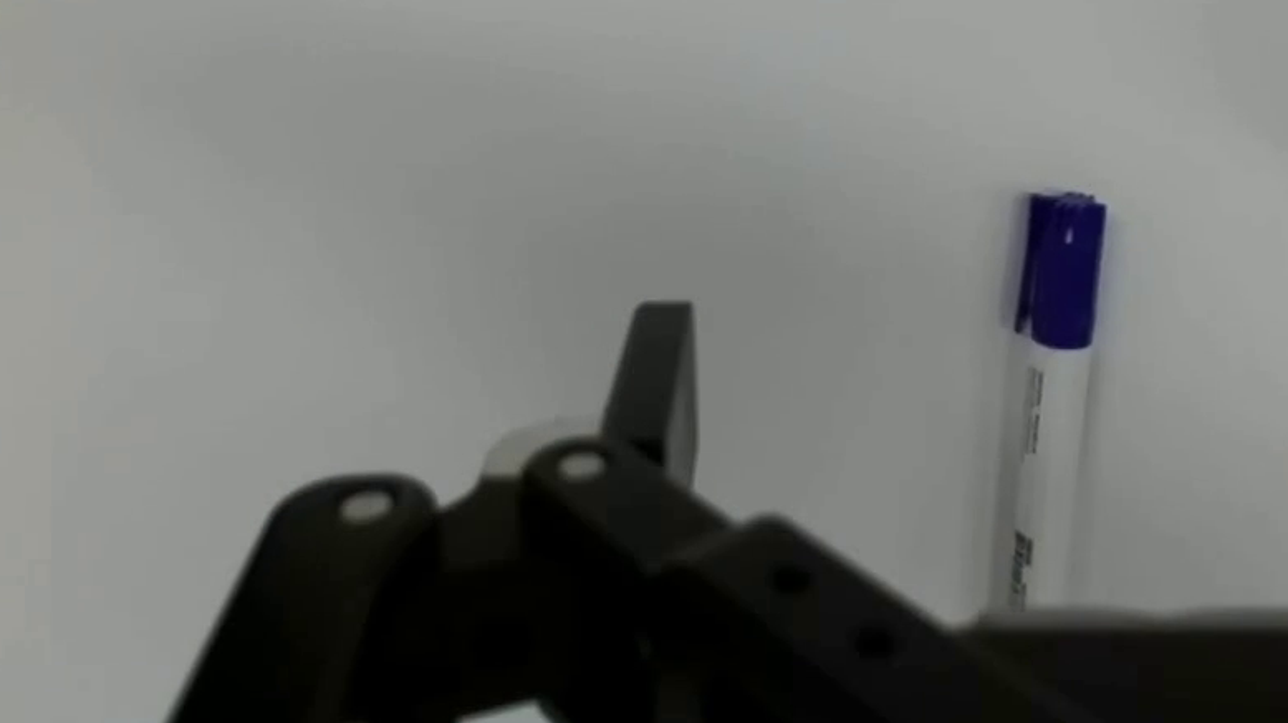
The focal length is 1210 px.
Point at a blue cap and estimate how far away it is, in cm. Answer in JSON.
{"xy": [1062, 262], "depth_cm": 30.0}
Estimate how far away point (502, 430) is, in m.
0.336
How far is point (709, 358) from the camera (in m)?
0.326
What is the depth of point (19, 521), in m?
0.359
